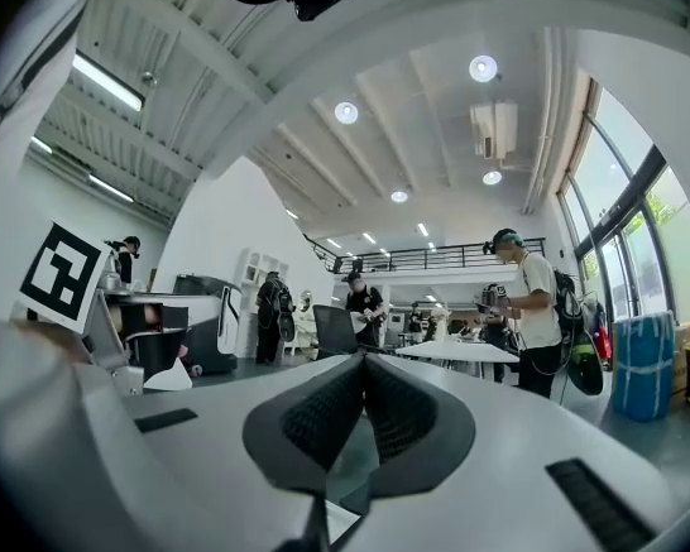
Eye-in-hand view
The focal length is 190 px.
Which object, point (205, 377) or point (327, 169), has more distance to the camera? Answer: point (327, 169)
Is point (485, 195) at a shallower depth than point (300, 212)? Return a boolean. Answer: true
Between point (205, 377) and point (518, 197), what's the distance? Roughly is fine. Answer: approximately 7.9 metres
